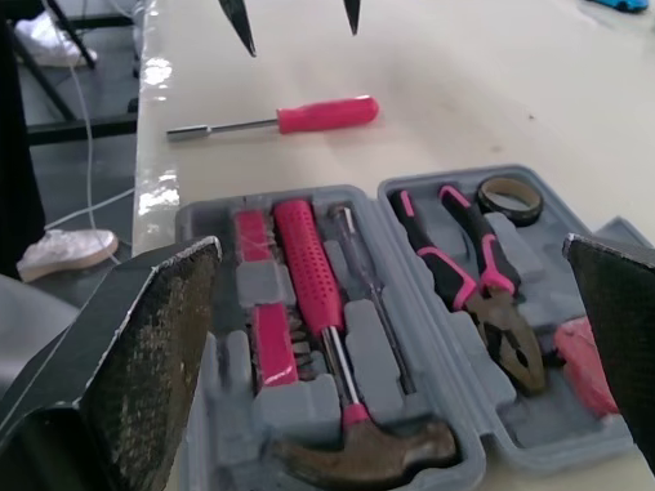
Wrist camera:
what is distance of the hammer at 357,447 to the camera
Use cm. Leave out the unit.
21.1

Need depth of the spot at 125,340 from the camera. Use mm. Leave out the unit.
64

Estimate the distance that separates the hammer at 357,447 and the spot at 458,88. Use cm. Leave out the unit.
37.5

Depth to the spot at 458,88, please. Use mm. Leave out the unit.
479

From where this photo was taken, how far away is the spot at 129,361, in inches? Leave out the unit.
2.5

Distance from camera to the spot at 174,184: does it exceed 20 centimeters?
Yes.

